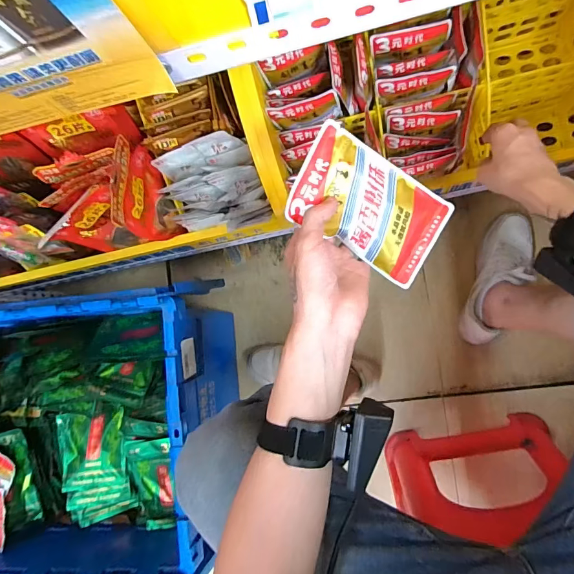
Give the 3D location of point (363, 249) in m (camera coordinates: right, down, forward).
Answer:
(0.077, -0.037, 0.369)

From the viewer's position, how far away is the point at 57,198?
56.1 cm

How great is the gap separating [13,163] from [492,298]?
83.6 cm

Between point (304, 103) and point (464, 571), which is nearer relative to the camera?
point (464, 571)

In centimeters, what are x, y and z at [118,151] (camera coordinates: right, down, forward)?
(-21.9, -18.0, 52.6)

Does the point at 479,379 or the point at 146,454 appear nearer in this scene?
the point at 146,454

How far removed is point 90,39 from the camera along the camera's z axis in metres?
0.204

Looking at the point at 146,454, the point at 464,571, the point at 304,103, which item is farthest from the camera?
the point at 146,454

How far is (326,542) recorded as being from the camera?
358 millimetres

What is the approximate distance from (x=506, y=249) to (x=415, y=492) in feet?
1.588

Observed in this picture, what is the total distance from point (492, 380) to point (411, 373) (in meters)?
0.177

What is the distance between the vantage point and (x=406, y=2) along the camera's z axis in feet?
0.676

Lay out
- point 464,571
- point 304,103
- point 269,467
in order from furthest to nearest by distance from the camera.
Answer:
point 304,103 > point 464,571 > point 269,467

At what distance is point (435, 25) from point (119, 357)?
64.6 centimetres

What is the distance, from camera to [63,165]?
549 millimetres

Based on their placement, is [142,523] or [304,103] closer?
[304,103]

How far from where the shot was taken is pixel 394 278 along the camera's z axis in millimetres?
381

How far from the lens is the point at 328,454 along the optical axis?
1.013 feet

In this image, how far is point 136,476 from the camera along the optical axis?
25.98 inches

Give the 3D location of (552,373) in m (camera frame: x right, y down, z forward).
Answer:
(0.580, 0.189, 0.786)

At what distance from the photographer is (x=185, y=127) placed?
55.4 centimetres

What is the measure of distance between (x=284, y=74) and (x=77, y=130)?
11.83 inches

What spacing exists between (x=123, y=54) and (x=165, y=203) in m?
0.428
